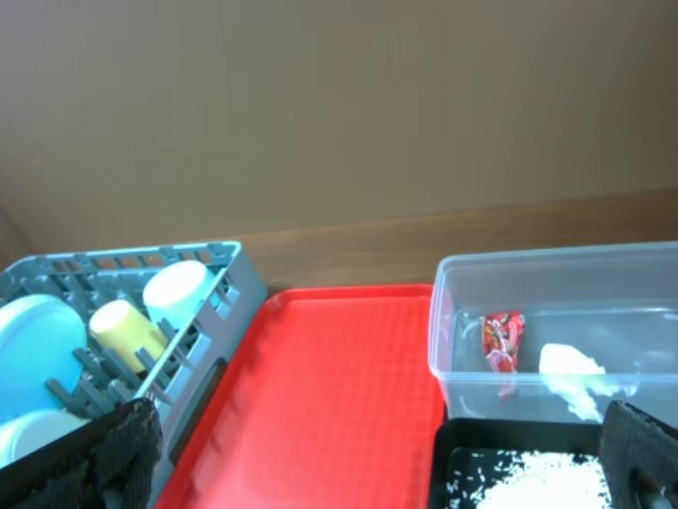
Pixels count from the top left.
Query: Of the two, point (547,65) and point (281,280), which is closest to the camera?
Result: point (547,65)
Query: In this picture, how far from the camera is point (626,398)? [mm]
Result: 384
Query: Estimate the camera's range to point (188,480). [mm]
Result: 533
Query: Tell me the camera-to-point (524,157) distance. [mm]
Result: 723
